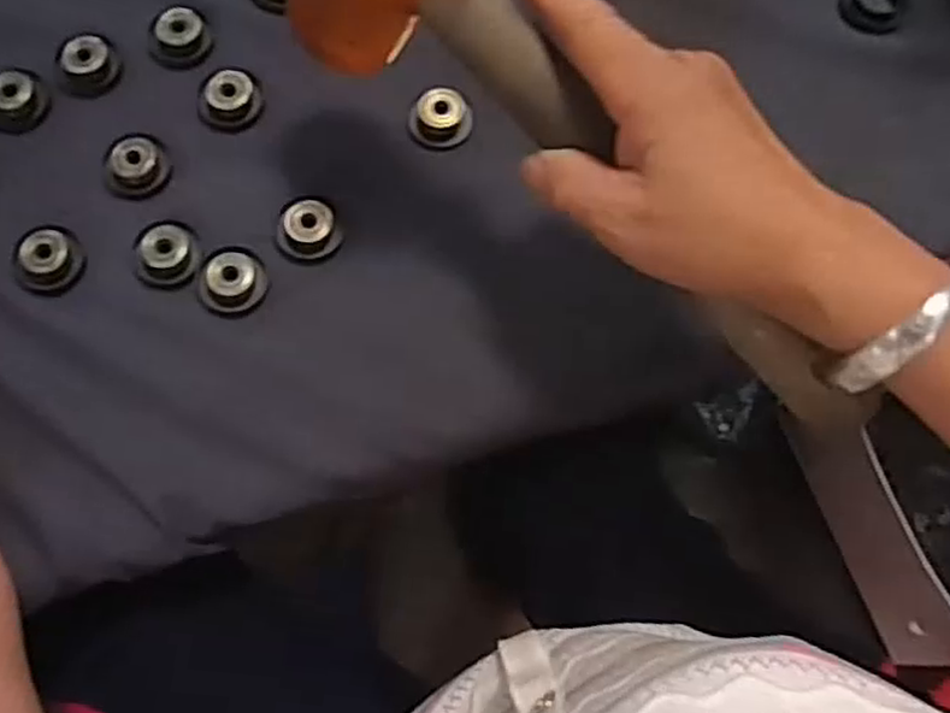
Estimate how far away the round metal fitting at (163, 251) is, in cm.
39.4
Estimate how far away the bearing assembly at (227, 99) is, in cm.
41.5
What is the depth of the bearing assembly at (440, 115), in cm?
40.9
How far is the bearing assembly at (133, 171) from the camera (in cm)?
40.5
